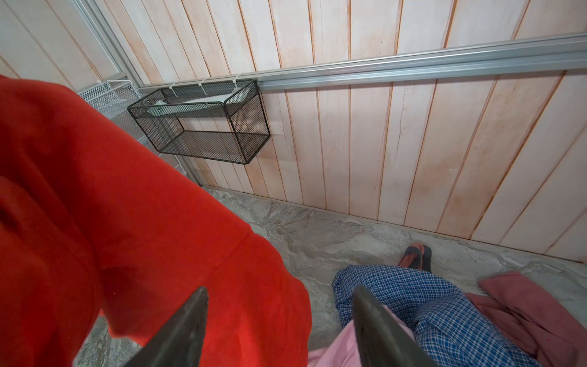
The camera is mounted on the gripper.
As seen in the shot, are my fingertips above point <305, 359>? yes
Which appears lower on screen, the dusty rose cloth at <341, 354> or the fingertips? the dusty rose cloth at <341, 354>
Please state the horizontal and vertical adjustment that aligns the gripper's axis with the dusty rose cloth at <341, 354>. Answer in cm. right 9.8 / down 28.6
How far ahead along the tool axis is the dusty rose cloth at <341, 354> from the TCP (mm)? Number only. 109
